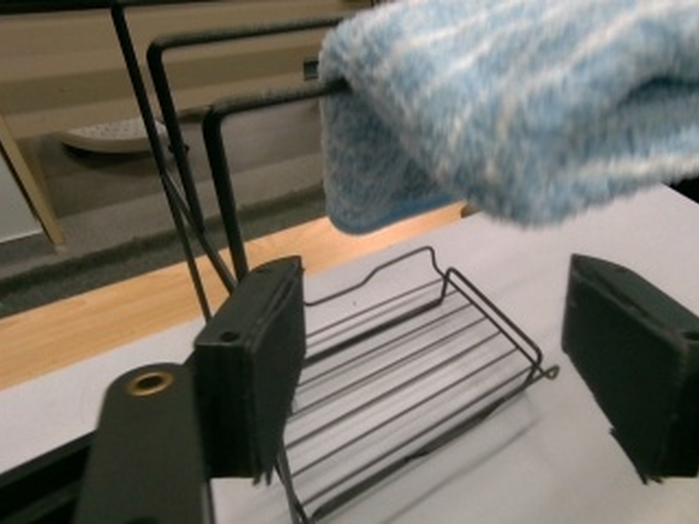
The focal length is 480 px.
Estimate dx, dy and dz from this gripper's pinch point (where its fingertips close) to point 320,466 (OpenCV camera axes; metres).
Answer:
(-0.037, 0.128, 0.203)

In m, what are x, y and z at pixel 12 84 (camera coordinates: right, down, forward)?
(-0.761, -0.403, 1.127)

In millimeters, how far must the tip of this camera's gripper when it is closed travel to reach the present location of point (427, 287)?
338

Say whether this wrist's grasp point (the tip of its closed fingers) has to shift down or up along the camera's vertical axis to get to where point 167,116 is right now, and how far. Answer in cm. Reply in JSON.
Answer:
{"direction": "up", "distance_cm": 5.7}

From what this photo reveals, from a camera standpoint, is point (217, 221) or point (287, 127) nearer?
point (217, 221)

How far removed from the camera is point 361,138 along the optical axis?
138 millimetres

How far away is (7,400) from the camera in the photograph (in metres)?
0.346

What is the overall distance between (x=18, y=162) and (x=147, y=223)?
1.167 feet

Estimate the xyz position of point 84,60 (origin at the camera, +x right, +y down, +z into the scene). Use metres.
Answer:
(-0.630, -0.482, 1.174)

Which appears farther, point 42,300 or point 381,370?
point 42,300

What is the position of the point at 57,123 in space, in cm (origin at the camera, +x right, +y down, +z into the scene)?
(-71.6, -34.3, 122.0)

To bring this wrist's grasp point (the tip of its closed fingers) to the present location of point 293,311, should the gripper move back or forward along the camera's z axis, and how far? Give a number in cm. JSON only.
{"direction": "back", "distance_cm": 2.1}

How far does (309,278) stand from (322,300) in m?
0.030

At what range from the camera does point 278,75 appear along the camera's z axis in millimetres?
1442

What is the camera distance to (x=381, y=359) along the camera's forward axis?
1.252 ft

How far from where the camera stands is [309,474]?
0.312 meters

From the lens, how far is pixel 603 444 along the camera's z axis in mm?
328

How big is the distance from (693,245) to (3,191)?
4.680ft

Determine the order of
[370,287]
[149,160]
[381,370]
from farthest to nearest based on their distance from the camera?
1. [149,160]
2. [370,287]
3. [381,370]

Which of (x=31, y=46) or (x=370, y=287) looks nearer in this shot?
(x=370, y=287)

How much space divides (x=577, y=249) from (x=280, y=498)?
0.385 m

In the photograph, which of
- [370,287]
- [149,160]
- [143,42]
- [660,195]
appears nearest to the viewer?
[370,287]

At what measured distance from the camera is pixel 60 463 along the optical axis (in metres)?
0.064

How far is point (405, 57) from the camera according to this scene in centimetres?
11.5

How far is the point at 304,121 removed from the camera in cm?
206.3

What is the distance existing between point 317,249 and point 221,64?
1042 mm

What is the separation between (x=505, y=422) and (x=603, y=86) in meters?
0.291
